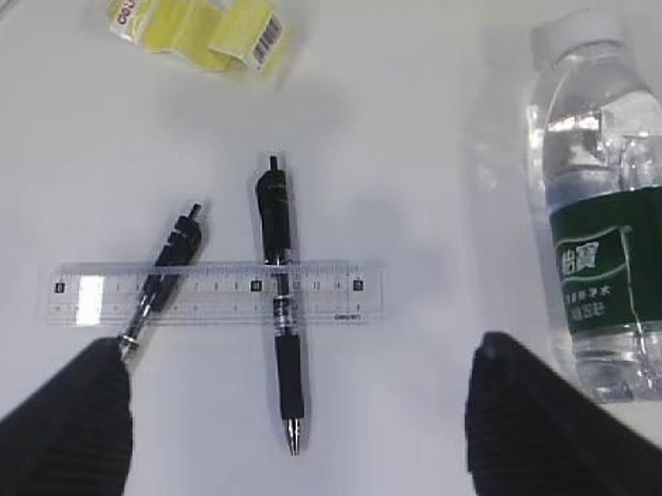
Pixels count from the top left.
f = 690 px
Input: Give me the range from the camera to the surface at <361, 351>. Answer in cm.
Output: About 34.1 centimeters.
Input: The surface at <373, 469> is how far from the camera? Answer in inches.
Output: About 12.9 inches.
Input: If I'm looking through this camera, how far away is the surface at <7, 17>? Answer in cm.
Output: About 39.9 centimeters.
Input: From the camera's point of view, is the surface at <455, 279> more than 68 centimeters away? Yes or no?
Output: No.
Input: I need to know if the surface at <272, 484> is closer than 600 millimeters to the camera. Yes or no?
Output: Yes.
